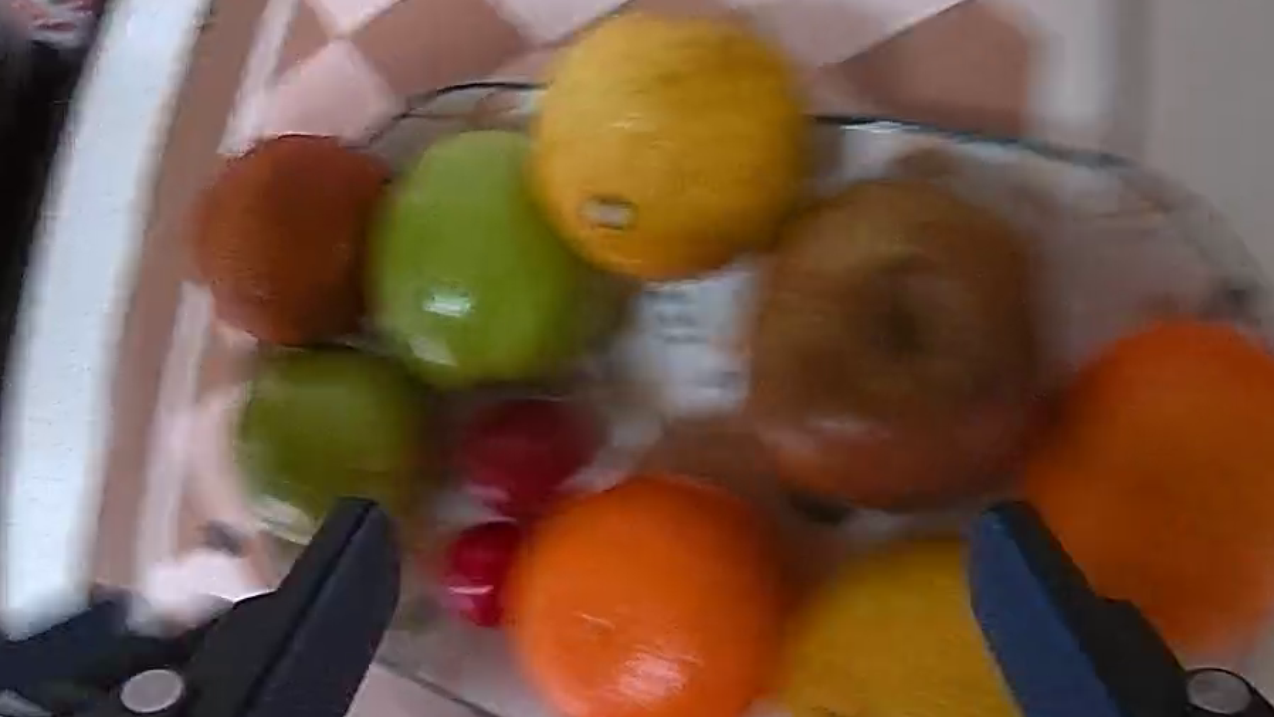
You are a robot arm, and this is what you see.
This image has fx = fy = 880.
<question>Suppose an object were set at the exact midpoint of the yellow fruit at (674, 142) and the brownish fruit at (895, 347). Would it show up right of the yellow fruit at (674, 142) in the image?</question>
<answer>yes</answer>
<question>For someone standing opposite the camera and facing it, is the orange at (643, 598) to their right or left of the brownish fruit at (895, 347)?</question>
<answer>right</answer>
<question>If the photo were read like a map with north at the top, which of the brownish fruit at (895, 347) or the yellow fruit at (674, 142) would be further south?</question>
<answer>the brownish fruit</answer>
